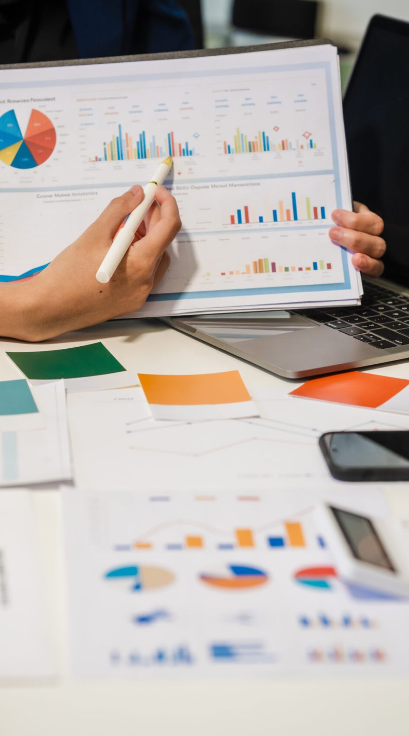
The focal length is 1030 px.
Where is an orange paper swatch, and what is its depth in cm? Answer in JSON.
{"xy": [195, 388], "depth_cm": 80.3}
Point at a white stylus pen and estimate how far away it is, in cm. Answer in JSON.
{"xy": [131, 225], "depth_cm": 86.2}
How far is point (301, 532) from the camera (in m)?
0.631
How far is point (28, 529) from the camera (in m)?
0.631
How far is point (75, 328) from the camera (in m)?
0.896
